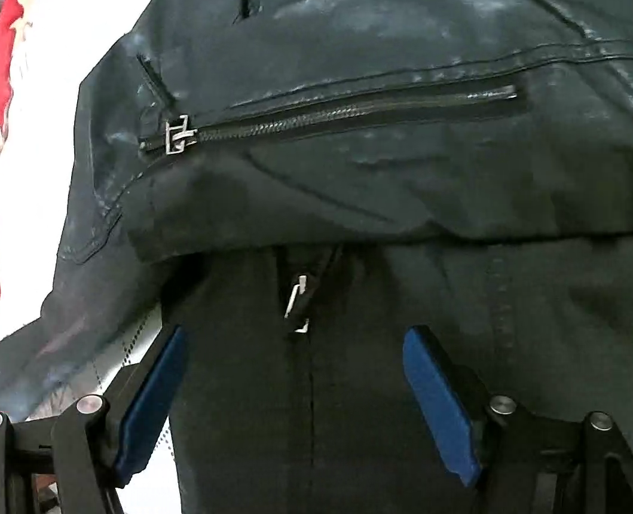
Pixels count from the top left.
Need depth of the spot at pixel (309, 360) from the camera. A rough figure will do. I'd estimate 0.14 metres.
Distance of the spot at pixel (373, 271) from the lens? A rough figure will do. Depth: 0.13 metres.
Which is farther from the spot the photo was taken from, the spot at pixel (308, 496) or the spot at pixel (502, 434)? The spot at pixel (308, 496) is farther.
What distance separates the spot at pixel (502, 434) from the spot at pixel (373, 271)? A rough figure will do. I'd say 0.08 metres.
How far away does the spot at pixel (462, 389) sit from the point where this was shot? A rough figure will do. I'd say 0.08 metres.
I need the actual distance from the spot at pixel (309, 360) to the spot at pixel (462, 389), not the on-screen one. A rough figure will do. Around 0.07 metres.
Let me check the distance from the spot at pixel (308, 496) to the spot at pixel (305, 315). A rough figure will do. About 0.08 metres apart.
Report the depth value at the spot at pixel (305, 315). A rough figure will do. 0.14 metres, roughly.
